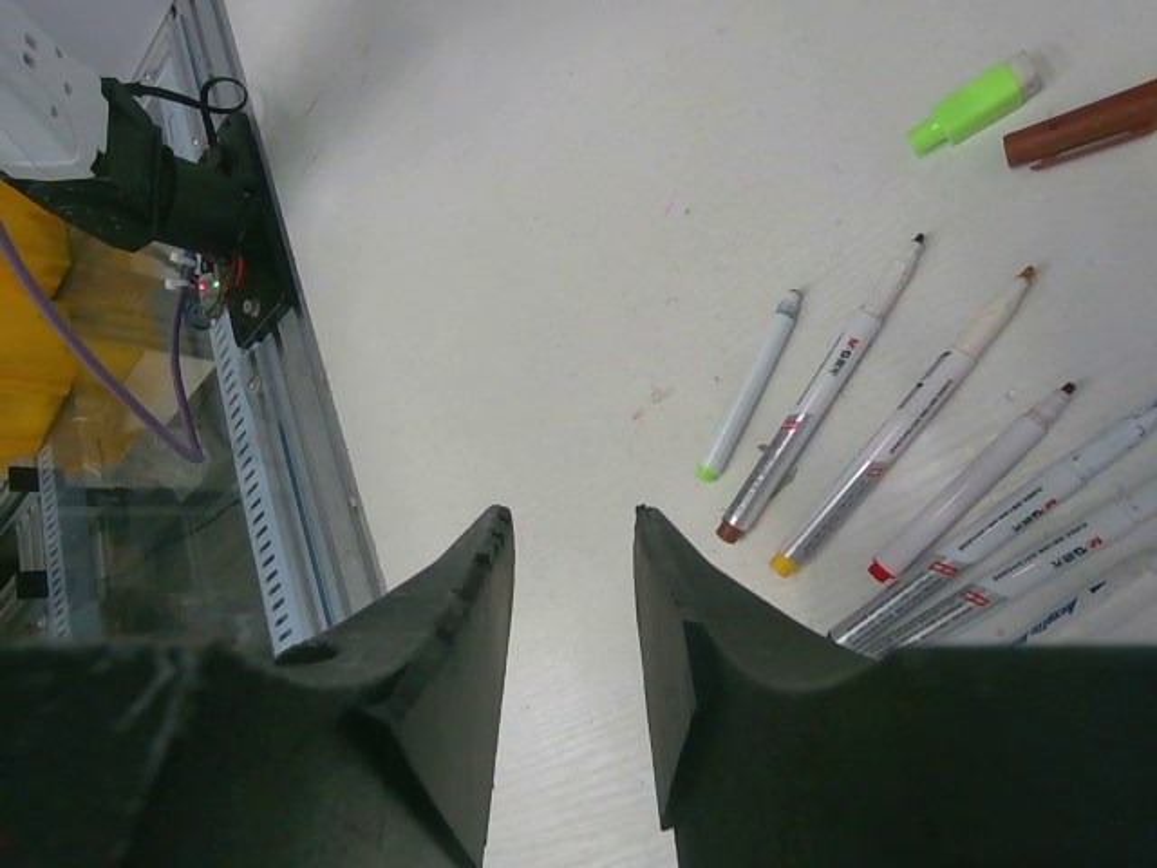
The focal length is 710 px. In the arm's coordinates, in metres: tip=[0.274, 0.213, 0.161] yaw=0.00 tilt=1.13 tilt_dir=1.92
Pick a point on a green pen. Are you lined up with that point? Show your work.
Green pen: pixel (989, 98)
Going straight down, the gripper lands at: (796, 528)
Error right in the picture ~ 0.073 m
Error up in the picture ~ 0.141 m
Picture right, in the arm's axes = (cos(yaw), sin(yaw)) = (cos(0.00), sin(0.00)) = (1.000, 0.000)
Picture up, in the arm's axes = (-sin(yaw), cos(yaw)) = (0.000, 1.000)
Move = error right * picture right + error up * picture up = 0.073 * (1.000, 0.000) + 0.141 * (0.000, 1.000) = (0.073, 0.141) m
Goal = tip + move = (0.274, 0.213) + (0.073, 0.141) = (0.347, 0.354) m
Distance to move = sqrt(0.073**2 + 0.141**2) = 0.159 m
Lined up (within 0.02 m)? 0.159 >= 0.02, so no
